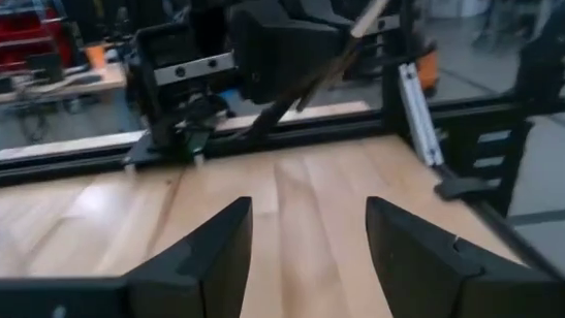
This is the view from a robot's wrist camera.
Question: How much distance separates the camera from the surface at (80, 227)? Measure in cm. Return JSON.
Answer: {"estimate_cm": 39.5}

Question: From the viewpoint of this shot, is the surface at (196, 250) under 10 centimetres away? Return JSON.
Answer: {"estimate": true}

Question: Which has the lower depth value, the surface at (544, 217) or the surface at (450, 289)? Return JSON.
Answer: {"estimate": "surface at (450, 289)"}

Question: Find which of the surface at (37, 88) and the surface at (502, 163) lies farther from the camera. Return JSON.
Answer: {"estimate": "surface at (37, 88)"}

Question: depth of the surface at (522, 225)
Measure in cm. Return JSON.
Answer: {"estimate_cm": 145.7}

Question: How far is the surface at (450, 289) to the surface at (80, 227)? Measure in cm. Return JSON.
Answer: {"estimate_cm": 43.3}

